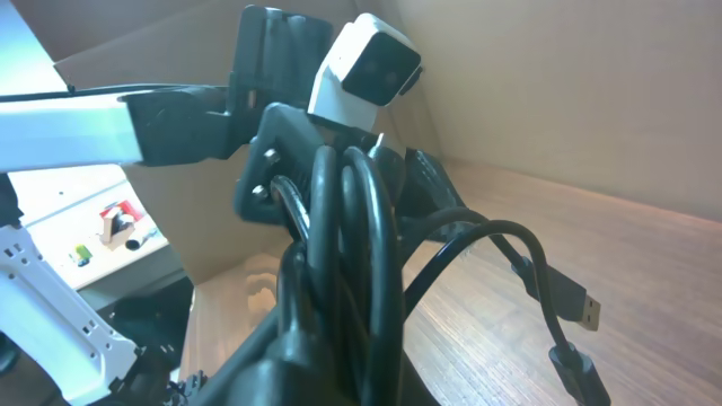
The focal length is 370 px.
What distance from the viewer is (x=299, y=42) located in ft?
0.907

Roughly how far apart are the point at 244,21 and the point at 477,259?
490mm

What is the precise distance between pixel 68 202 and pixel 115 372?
7.716 ft

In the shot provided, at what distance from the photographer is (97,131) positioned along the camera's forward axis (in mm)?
286

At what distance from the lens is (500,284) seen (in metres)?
0.532

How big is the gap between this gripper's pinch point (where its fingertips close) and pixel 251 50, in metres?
0.254

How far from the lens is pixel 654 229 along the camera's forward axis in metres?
0.507

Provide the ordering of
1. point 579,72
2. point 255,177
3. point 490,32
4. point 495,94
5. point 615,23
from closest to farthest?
point 255,177
point 615,23
point 579,72
point 490,32
point 495,94

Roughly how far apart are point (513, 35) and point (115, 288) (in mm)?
2357

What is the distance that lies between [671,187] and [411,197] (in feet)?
1.592

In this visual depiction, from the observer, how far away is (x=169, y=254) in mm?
2142

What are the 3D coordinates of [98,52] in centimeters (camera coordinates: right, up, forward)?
(-55.7, 32.3, 78.0)

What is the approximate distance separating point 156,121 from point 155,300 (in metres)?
2.287

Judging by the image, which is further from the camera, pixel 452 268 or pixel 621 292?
pixel 452 268

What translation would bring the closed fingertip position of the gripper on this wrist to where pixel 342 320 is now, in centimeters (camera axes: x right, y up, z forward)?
(-0.3, 1.0, -1.9)

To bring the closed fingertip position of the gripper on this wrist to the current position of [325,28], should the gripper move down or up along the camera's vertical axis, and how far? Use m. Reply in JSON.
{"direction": "up", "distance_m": 0.169}

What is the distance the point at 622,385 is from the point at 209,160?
2.848 ft

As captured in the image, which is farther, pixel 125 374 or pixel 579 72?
pixel 579 72

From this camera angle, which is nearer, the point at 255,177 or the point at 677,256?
the point at 255,177

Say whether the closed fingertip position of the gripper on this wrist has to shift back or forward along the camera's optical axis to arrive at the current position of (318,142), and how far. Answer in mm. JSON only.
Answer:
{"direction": "forward", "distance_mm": 92}

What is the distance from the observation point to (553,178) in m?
0.723

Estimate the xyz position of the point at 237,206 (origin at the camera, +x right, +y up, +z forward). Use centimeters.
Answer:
(-6.6, -0.3, 20.1)

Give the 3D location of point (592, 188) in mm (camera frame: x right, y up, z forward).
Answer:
(420, 24, 647)

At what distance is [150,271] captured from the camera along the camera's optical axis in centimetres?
211.6

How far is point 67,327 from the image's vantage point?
0.369 metres

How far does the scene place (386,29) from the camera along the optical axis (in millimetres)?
212

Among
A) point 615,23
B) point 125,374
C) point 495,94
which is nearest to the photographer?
point 125,374
